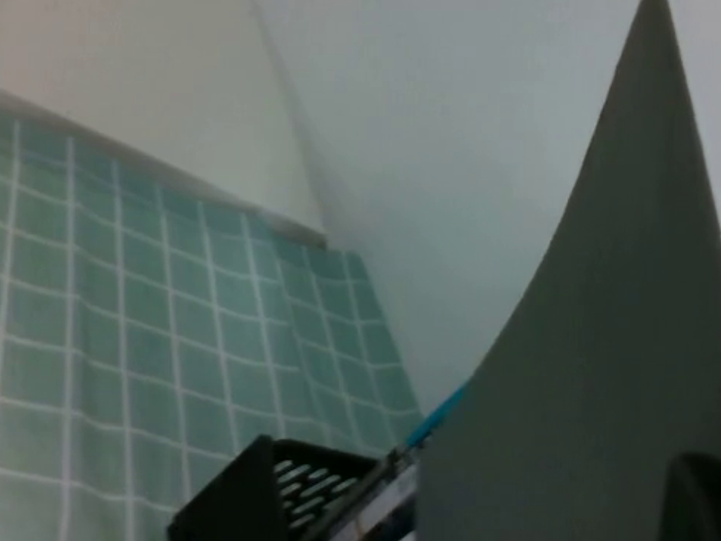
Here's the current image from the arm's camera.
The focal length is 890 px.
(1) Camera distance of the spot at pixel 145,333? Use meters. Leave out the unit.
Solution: 0.648
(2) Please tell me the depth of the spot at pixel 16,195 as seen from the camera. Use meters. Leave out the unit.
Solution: 0.671
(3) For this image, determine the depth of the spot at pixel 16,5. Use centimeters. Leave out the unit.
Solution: 83.4
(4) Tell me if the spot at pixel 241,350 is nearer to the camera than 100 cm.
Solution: yes
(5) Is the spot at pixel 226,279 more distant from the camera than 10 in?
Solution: yes
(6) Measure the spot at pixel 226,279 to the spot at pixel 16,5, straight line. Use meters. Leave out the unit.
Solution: 0.333
